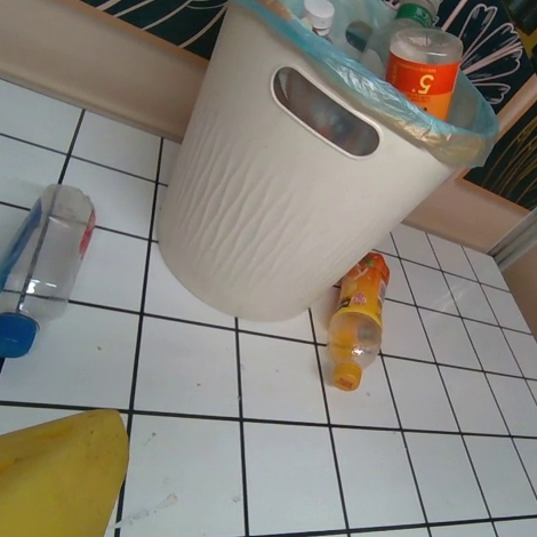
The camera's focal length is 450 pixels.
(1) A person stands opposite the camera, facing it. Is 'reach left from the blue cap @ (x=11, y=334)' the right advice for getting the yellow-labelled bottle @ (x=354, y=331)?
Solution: yes
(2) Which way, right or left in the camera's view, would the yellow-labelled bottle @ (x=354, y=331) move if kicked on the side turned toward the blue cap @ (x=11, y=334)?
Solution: right
